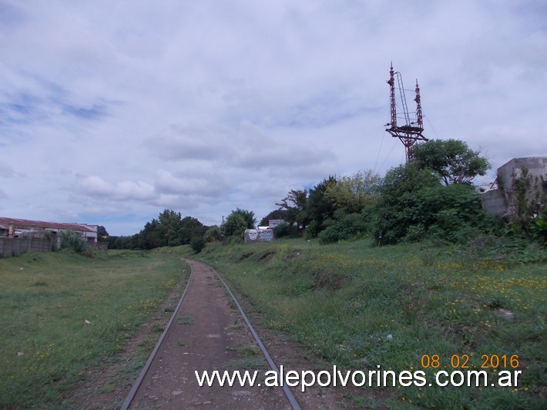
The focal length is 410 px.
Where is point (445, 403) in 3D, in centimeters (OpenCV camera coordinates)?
(209, 240, 502)

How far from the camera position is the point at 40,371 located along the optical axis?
6.73 metres

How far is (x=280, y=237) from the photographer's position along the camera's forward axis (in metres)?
56.7

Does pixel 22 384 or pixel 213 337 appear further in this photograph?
pixel 213 337

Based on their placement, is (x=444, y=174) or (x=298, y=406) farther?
(x=444, y=174)

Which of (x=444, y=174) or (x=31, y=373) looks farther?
(x=444, y=174)

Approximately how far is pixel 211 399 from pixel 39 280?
20.0 metres

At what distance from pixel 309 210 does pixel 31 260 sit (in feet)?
91.7

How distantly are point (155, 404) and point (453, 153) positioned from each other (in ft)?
114

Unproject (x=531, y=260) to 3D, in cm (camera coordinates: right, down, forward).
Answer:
(745, 161, 1198)

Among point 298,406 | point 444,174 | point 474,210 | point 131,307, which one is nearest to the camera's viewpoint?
point 298,406

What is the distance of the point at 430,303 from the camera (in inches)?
335

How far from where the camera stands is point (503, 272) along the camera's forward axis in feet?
34.9

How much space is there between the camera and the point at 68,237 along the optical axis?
44.8m

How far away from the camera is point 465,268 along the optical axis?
11.4m

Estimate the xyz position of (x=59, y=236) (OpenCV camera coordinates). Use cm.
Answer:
(-2280, 341, 4422)

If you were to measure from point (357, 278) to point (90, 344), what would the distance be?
7.62m

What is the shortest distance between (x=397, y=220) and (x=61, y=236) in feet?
121

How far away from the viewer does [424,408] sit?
5121 mm

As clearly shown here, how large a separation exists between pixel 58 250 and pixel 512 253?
42109 mm

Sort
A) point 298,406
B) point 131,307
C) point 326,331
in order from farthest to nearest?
point 131,307
point 326,331
point 298,406

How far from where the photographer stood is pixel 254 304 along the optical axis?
46.2 ft

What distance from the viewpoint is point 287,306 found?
12.6m
